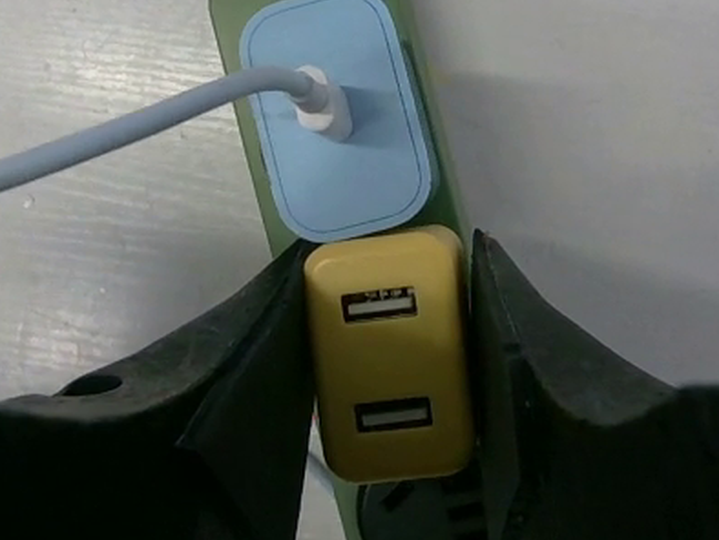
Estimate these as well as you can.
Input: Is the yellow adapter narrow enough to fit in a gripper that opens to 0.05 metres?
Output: Yes.
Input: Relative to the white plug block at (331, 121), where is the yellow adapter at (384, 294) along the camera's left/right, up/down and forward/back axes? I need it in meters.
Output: Right 0.008 metres, down 0.028 metres and forward 0.002 metres.
